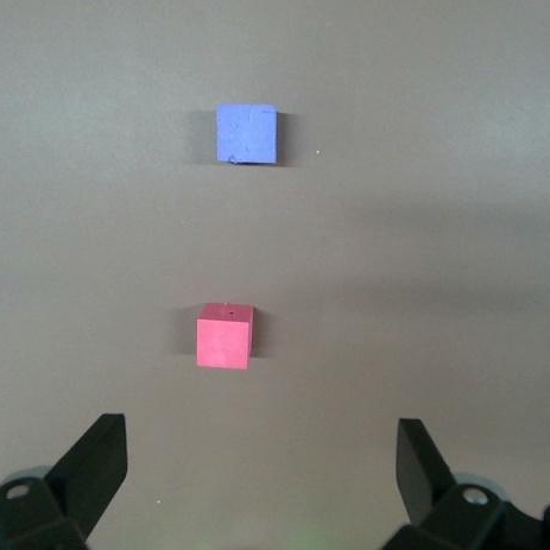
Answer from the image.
In which horizontal direction in the image must the pinkish-red cube at pixel [225, 335] be moved to line up with the gripper?
=> Right.
Toward the pinkish-red cube at pixel [225, 335] in the image: is the purple cube at pixel [246, 134] moved up or down?
=> Down.
Does the purple cube at pixel [246, 134] show up to the right of the hand in the frame? Reply YES or NO.
=> NO.
